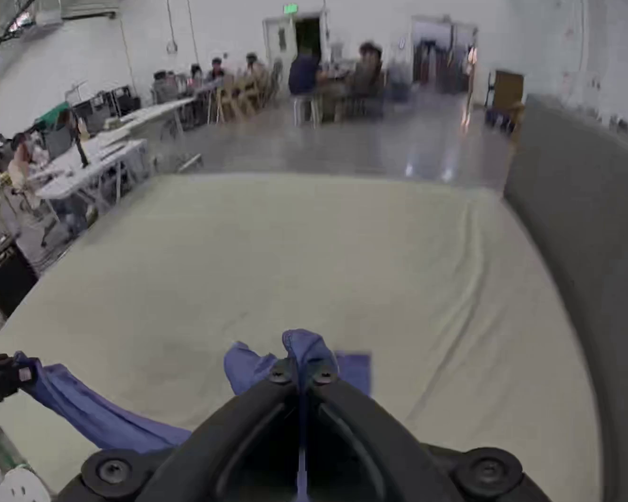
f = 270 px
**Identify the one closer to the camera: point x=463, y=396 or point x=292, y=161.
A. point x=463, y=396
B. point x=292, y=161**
A

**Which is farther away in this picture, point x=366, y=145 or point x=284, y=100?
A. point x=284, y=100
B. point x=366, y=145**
A

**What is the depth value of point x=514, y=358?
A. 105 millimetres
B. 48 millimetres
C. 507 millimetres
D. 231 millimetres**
C

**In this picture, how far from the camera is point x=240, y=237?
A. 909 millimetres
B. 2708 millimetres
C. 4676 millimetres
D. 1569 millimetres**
A

